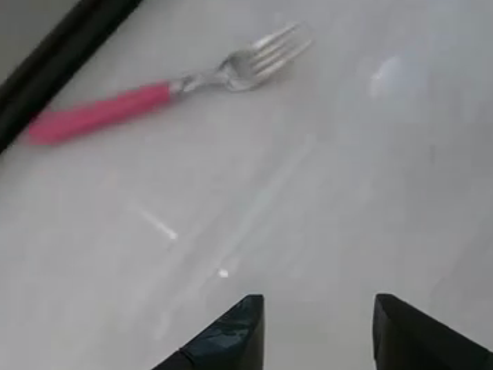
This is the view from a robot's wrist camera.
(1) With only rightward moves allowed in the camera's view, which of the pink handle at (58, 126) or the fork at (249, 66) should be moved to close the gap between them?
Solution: the pink handle
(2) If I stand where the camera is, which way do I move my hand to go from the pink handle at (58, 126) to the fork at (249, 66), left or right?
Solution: right
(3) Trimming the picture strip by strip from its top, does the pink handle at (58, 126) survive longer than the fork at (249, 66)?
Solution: yes
